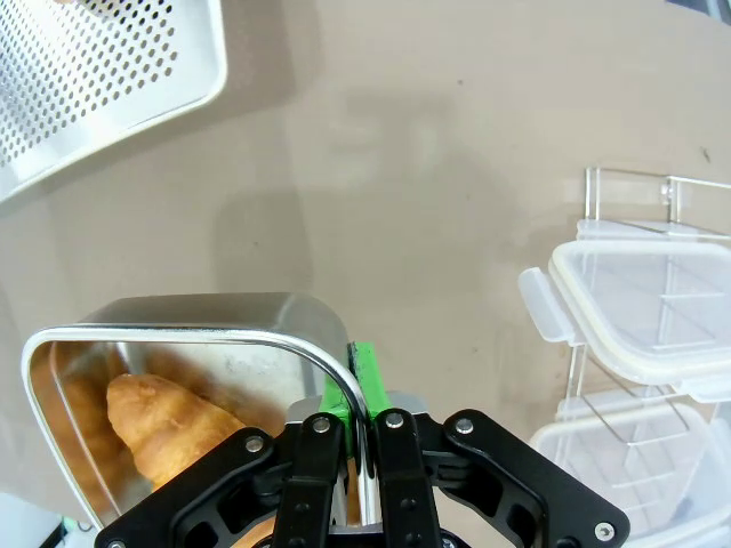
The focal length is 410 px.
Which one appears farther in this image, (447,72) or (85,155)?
(85,155)

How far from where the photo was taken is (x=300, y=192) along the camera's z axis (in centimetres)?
30.8

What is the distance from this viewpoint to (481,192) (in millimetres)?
299

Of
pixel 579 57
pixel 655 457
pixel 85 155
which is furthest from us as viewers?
pixel 655 457

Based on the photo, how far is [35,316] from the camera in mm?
360

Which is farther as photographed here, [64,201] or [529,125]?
[64,201]

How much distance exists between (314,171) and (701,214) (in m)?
0.343

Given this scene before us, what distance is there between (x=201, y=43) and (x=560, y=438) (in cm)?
42.5

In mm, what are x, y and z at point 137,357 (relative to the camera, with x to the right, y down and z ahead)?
(-107, 36, 174)

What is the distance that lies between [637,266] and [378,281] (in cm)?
22.3

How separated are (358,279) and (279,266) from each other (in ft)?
0.207

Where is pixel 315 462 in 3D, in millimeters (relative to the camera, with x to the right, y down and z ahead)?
(-12, 43, 92)

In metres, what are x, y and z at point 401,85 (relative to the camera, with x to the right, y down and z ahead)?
(0.026, -0.145, 0.282)

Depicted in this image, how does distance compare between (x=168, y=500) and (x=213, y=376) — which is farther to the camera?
(x=213, y=376)

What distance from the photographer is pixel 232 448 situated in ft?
0.319

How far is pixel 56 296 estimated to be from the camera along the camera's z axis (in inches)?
13.77

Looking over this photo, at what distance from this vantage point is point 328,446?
9.7cm

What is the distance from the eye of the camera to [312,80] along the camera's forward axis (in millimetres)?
285

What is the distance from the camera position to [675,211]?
28.7 cm

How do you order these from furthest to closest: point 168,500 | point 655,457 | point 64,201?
point 655,457, point 64,201, point 168,500

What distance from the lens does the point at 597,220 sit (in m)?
0.296

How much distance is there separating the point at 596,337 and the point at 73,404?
25.9 centimetres

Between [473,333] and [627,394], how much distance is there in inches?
6.81
